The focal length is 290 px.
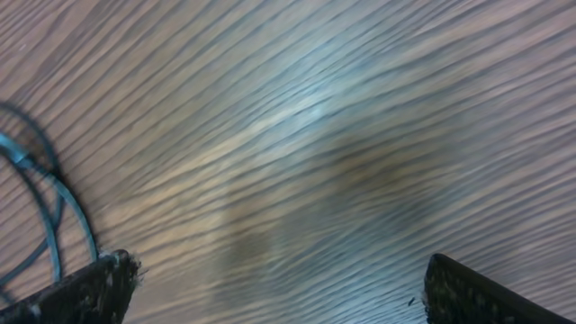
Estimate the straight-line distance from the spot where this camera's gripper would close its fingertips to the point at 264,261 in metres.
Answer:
0.076

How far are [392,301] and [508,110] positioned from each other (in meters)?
0.111

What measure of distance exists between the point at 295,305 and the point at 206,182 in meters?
0.087

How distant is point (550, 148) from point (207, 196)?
17.4cm

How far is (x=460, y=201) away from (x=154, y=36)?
0.188m

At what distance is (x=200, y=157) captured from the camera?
0.168m

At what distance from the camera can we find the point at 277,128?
0.158 meters

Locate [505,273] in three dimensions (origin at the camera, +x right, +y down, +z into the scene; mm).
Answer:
(108, 55, 142)

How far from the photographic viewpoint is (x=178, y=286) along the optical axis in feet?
0.585

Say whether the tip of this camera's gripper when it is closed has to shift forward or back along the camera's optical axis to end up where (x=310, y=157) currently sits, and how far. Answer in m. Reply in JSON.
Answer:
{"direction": "forward", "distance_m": 0.061}

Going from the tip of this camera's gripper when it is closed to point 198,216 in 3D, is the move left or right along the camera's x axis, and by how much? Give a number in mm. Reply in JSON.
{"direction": "left", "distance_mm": 51}

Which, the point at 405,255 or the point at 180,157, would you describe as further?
the point at 180,157

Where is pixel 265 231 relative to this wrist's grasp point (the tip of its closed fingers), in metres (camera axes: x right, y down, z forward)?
(-0.011, 0.005, 0.069)

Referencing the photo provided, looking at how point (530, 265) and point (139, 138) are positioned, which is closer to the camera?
point (530, 265)

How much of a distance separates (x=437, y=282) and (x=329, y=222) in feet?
0.238

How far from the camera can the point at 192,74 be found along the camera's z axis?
0.165 meters

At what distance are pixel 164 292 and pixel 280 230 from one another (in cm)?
8.7

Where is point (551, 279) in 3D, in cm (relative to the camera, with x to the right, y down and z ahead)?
(12.7, 5.7, 13.8)

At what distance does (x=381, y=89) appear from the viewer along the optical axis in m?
0.146

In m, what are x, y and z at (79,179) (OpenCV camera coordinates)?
(-0.132, 0.012, 0.186)

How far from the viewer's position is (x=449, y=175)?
0.143 metres

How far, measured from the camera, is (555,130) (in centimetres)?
13.3

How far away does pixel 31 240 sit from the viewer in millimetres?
198

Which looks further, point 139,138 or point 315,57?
point 139,138

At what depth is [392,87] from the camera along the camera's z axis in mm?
145
